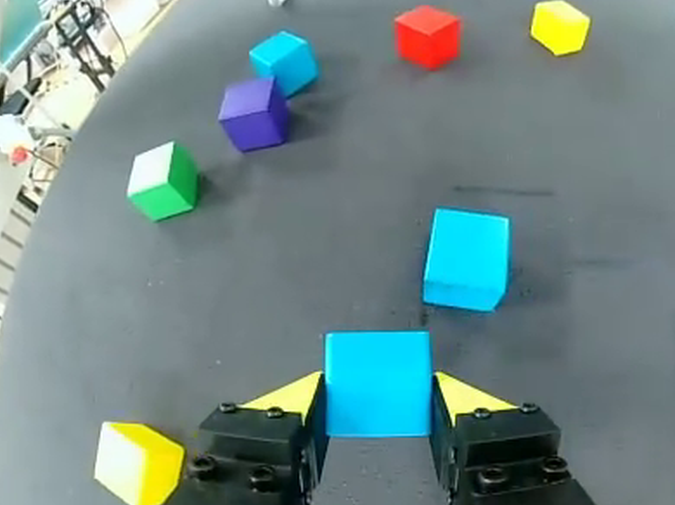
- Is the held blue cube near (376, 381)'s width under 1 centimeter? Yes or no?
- no
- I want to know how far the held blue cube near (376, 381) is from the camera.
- about 0.094 meters
